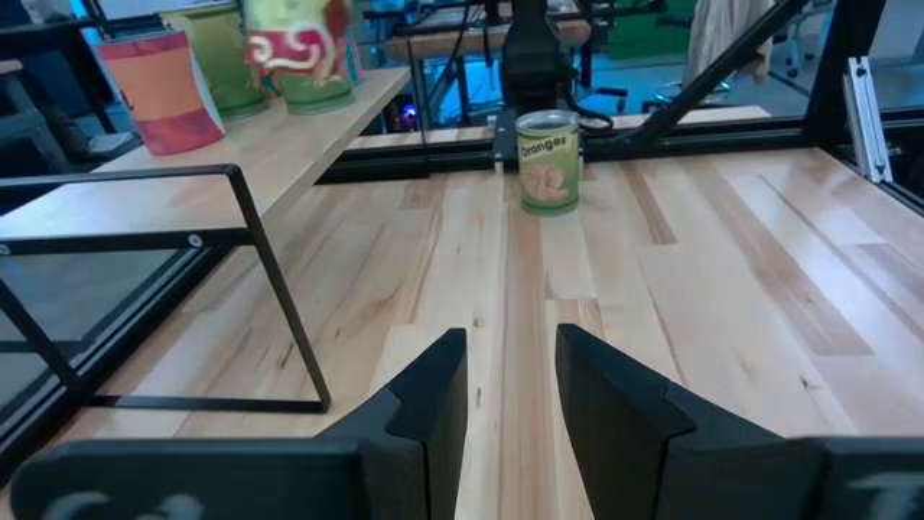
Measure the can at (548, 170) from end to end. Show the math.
True size ≈ 11.1 cm
Edge pixels: (546, 110), (550, 214)
Size in pixels = √((550 - 546)² + (214 - 110)²) = 104 px
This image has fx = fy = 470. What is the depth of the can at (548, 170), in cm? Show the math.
Depth = focal length · true size / size in pixels = 470 · 11.1 / 104 = 50.2 cm
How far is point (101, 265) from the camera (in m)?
2.275
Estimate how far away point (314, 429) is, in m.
0.318
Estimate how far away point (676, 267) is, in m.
0.421
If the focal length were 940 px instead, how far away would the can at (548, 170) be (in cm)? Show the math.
Depth = focal length · true size / size in pixels = 940 · 11.1 / 104 = 100.3 cm
